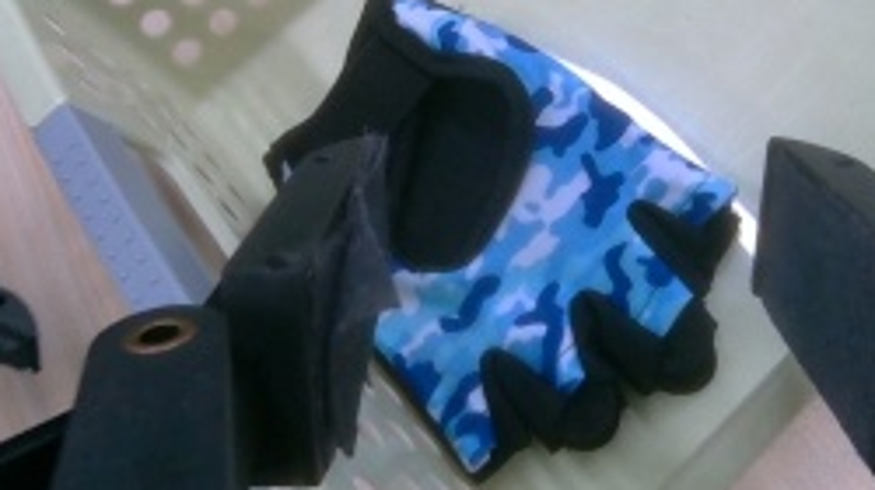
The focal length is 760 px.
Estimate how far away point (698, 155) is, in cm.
21.1
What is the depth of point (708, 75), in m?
0.221
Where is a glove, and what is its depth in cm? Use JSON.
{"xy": [561, 229], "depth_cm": 18.4}
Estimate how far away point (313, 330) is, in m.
0.070
